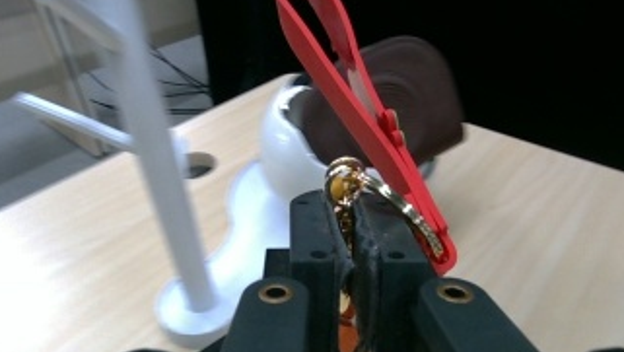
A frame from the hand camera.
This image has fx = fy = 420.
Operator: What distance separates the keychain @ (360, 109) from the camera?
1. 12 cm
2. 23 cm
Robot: 1.
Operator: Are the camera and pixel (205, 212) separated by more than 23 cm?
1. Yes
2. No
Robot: 1.
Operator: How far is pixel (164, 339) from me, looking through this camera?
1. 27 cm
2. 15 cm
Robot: 1.
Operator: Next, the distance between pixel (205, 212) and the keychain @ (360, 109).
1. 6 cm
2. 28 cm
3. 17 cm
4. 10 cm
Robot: 2.
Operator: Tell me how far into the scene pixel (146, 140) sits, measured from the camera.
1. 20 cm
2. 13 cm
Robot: 1.
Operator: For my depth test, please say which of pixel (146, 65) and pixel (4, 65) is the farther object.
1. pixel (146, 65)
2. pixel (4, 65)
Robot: 2.
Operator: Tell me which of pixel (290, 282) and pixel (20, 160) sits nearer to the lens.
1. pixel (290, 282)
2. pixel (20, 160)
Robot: 1.
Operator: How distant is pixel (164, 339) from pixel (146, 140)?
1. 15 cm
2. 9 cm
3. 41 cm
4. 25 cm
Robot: 1.
